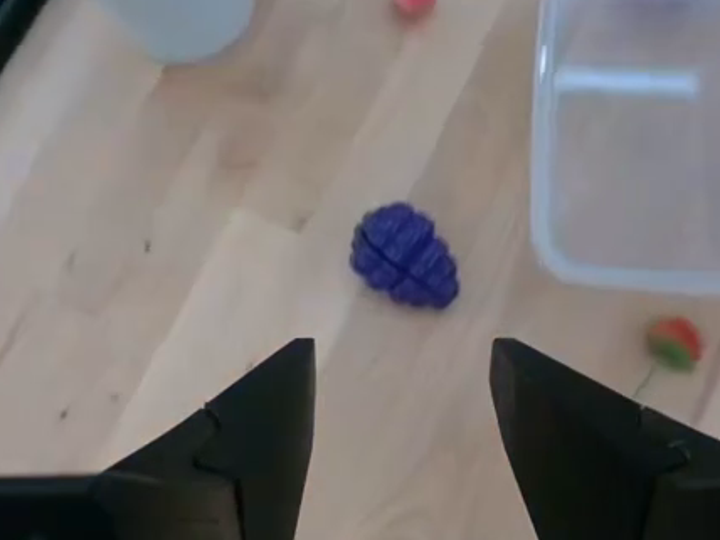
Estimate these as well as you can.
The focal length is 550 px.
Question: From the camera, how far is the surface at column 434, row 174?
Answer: 0.324 metres

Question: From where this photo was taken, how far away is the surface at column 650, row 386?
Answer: 0.286 metres

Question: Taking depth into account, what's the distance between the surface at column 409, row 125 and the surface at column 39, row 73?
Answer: 0.260 metres

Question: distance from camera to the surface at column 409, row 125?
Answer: 0.332 metres

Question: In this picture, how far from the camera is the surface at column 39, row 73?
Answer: 0.373 metres

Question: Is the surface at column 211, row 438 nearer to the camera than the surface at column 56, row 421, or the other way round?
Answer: The surface at column 211, row 438

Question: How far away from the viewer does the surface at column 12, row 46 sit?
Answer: 0.378 metres

